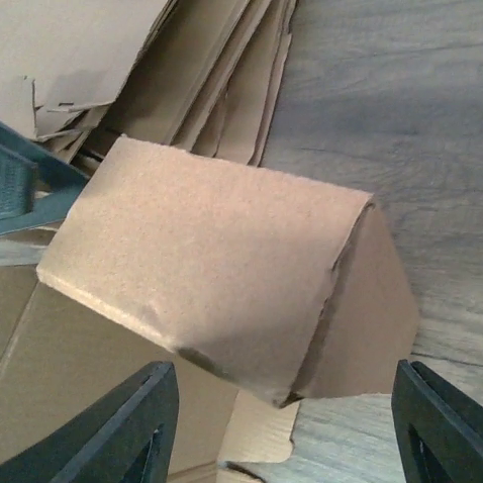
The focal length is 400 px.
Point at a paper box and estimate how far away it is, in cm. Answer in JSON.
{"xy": [262, 273], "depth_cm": 9.4}
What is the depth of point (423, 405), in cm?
7.5
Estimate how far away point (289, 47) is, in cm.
36.4
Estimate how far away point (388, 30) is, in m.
0.328
